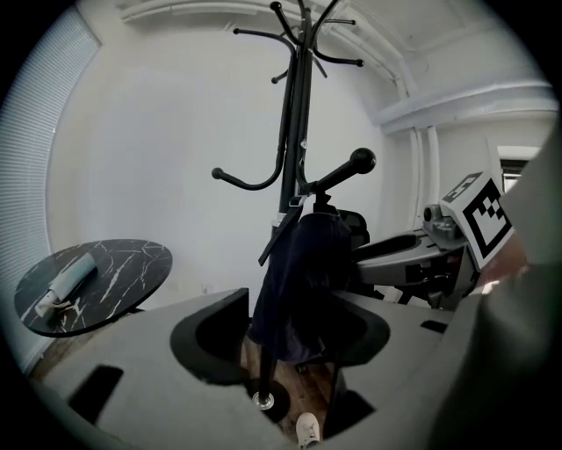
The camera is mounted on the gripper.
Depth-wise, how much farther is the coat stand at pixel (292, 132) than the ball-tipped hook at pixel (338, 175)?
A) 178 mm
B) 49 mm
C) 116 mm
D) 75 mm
D) 75 mm
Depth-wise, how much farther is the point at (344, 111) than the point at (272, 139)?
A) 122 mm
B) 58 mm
A) 122 mm
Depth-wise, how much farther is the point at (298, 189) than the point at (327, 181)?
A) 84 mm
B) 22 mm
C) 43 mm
A) 84 mm
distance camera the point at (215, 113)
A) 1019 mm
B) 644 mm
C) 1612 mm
B) 644 mm
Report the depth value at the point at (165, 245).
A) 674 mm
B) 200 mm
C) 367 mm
A) 674 mm
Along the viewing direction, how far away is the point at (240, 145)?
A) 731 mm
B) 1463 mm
A) 731 mm
